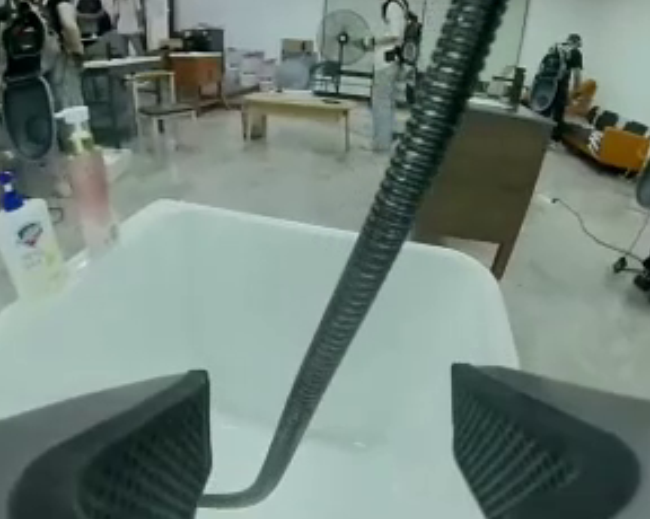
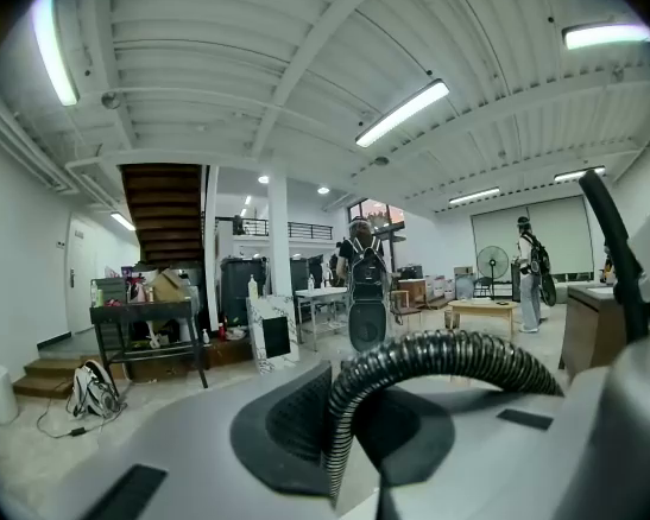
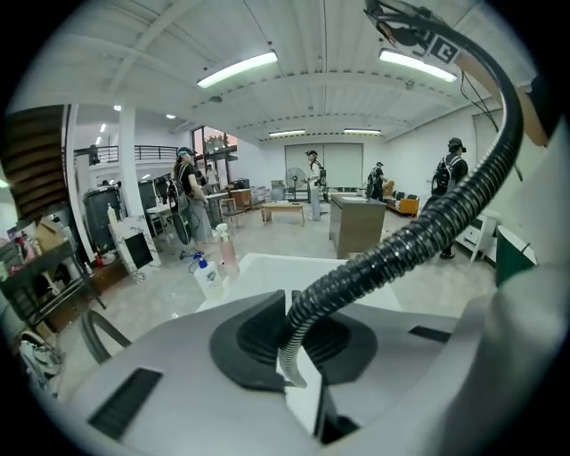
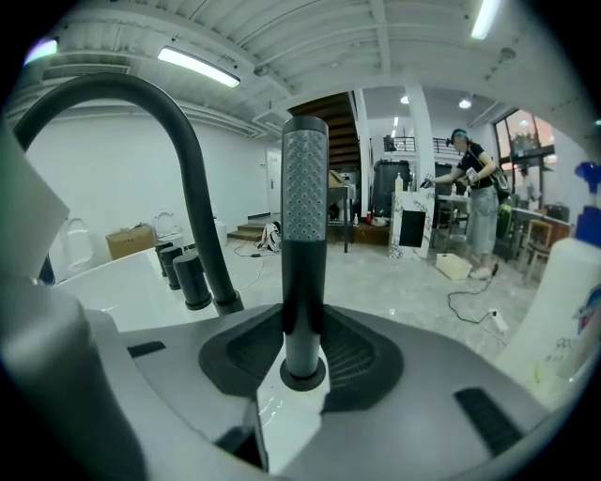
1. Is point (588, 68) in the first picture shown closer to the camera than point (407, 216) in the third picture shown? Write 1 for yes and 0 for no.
0
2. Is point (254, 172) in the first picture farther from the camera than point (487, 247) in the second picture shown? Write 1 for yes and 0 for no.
0
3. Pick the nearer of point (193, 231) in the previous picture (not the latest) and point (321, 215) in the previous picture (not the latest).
point (193, 231) in the previous picture (not the latest)
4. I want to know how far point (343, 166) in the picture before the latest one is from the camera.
5.24 metres
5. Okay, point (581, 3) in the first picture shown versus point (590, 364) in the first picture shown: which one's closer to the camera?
point (590, 364) in the first picture shown
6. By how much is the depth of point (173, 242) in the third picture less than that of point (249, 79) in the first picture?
2.81 metres
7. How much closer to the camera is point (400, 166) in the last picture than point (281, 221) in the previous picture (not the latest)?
1.60 metres
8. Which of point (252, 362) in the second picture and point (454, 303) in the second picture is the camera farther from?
point (454, 303) in the second picture
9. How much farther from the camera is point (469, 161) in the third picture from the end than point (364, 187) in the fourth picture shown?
0.37 metres
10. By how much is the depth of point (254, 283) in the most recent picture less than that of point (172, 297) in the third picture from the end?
0.31 metres
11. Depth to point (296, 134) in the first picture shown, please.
3.41 metres
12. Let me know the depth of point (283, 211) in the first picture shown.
2.01 metres
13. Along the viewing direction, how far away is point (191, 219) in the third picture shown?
1.58 metres
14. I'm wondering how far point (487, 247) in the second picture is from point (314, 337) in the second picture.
4.47 metres
